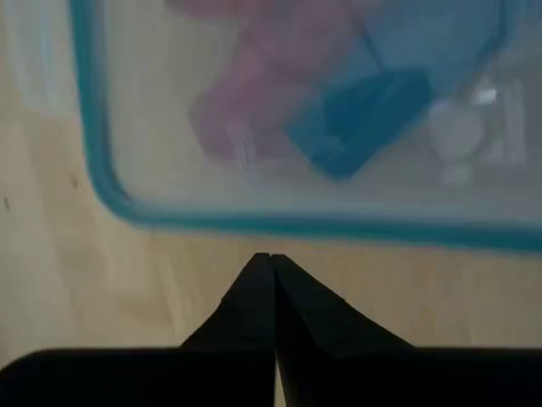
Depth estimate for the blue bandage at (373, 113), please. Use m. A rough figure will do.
Approx. 0.20 m.

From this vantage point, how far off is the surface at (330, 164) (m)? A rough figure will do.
Approx. 0.20 m.

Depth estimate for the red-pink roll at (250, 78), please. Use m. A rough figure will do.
Approx. 0.21 m.

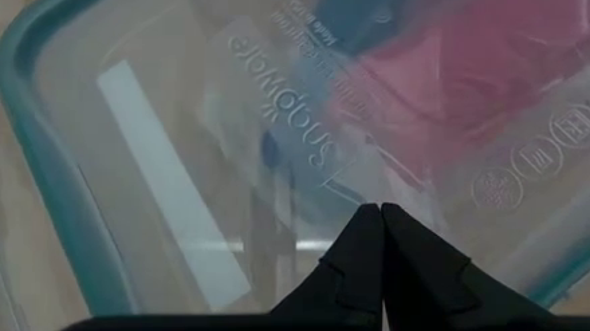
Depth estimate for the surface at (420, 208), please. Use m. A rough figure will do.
Approx. 0.18 m.

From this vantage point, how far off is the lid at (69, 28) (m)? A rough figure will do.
Approx. 0.27 m.

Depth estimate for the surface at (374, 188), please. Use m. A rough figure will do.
Approx. 0.19 m.

